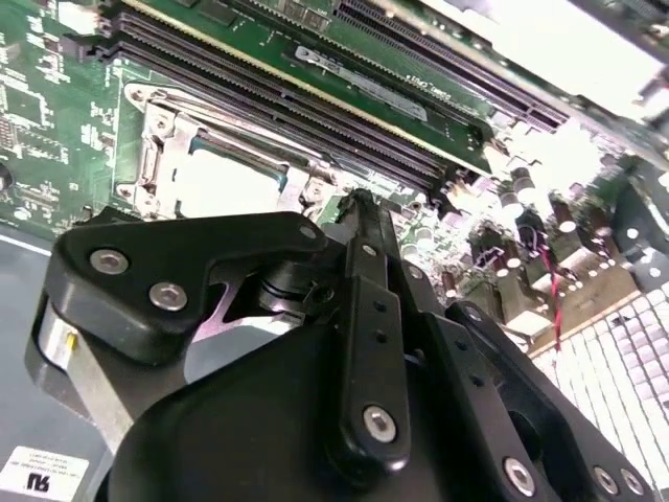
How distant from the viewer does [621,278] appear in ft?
0.571

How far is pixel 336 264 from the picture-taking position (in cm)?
11.8

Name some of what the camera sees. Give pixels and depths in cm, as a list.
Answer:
- cpu [226, 182]: 18.4 cm

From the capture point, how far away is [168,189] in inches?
7.55

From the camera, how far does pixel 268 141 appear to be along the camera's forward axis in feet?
0.562

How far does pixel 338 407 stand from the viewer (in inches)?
2.52

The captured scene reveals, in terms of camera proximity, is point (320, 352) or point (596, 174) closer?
point (320, 352)

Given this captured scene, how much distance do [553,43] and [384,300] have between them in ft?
0.197

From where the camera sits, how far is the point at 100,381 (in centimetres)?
6.8

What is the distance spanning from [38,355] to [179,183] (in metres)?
0.121

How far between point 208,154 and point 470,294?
0.154 m

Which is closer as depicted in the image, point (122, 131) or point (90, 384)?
point (90, 384)

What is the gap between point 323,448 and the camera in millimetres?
64

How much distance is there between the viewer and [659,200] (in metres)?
0.151

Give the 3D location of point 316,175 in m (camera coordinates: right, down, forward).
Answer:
(-0.007, -0.032, 0.181)

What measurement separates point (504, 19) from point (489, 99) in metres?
0.078

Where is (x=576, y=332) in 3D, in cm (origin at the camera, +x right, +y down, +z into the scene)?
(11.1, 3.8, 18.7)

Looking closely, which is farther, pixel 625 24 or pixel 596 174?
pixel 596 174
